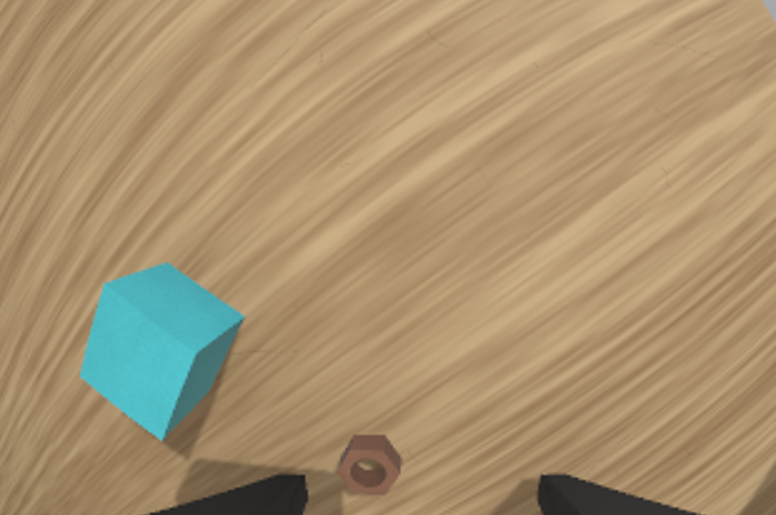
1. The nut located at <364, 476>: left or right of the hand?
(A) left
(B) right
A
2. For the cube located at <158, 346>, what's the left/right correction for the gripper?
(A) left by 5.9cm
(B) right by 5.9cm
A
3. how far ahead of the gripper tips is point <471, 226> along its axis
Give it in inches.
0.3in
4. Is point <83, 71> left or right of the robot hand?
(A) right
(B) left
B
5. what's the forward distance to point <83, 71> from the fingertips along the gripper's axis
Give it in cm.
0.6cm
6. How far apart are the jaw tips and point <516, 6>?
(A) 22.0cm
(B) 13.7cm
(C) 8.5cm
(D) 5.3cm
B
